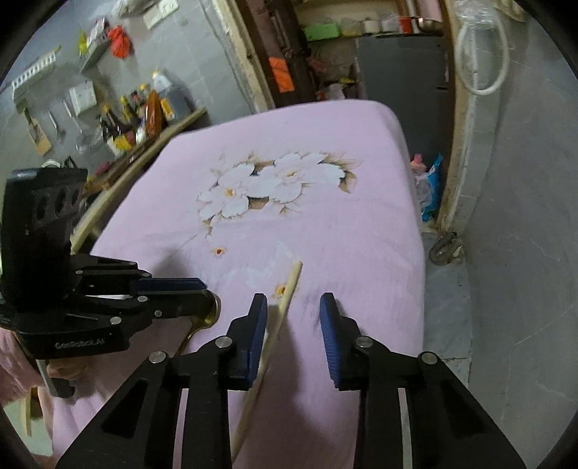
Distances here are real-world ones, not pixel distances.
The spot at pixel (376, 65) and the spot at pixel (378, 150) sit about 34.1 inches from each other.
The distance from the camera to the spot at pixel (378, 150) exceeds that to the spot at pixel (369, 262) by 2.9 inches.
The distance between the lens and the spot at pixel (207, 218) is 8.7 inches.
